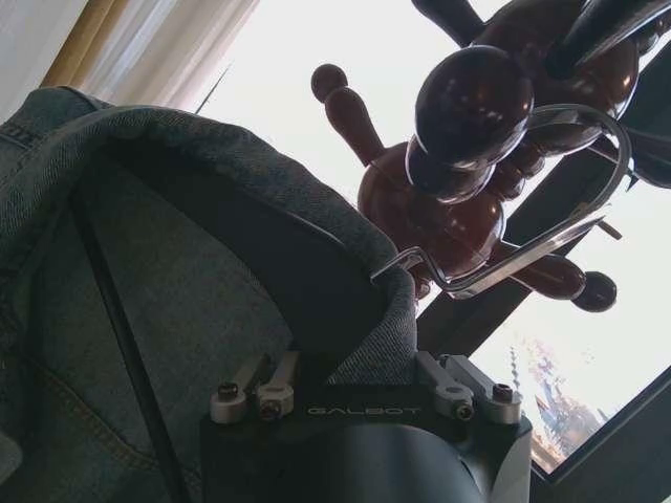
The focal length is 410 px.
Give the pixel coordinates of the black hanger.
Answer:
(121, 316)

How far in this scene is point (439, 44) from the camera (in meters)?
1.211

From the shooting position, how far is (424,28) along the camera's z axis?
1.243m
